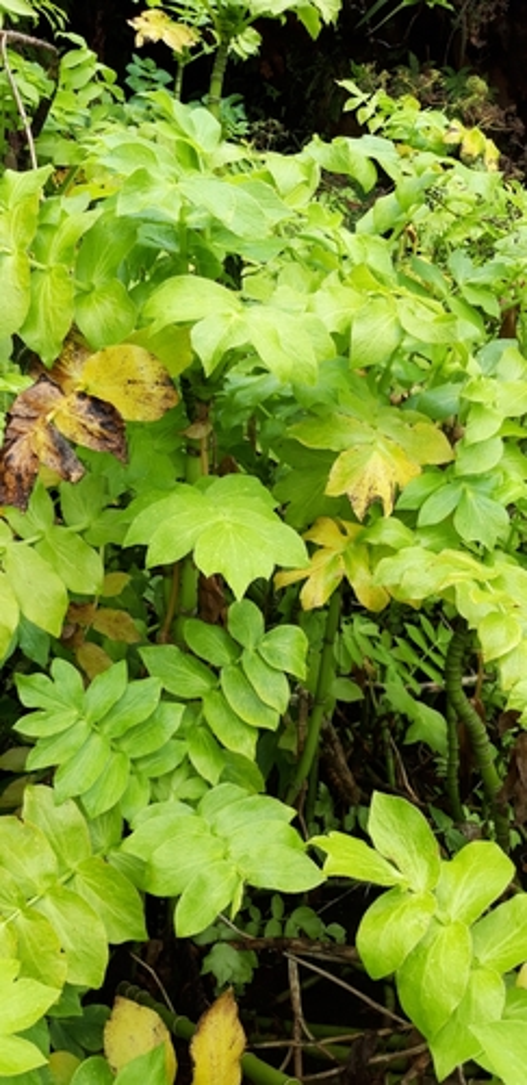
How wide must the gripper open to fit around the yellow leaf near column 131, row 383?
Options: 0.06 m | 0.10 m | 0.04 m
0.06 m
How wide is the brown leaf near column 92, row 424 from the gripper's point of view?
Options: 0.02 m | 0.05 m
0.05 m
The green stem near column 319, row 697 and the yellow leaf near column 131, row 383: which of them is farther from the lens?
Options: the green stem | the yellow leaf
the green stem
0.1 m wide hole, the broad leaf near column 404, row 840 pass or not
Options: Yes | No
Yes
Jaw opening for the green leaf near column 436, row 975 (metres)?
0.06 m.
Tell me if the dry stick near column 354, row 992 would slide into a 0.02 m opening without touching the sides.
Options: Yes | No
Yes
